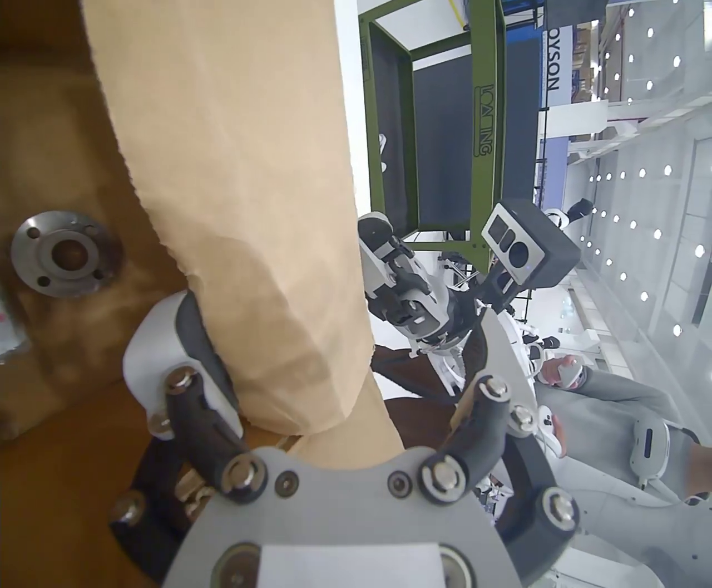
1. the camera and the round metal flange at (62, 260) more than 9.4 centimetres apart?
Yes.
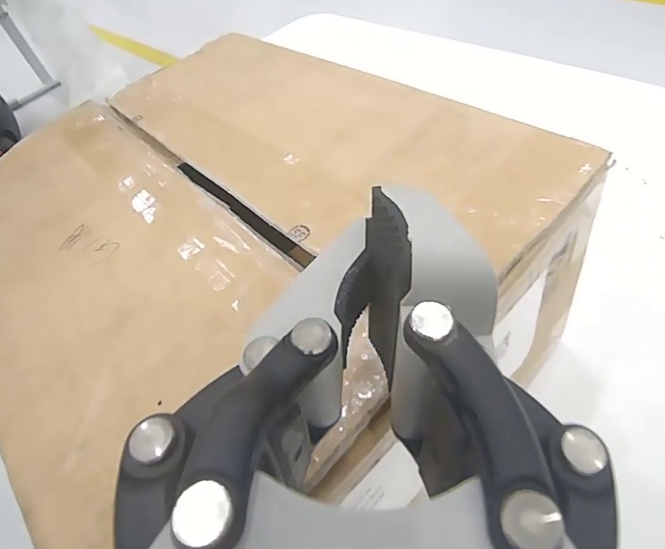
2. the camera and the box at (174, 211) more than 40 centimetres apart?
No.
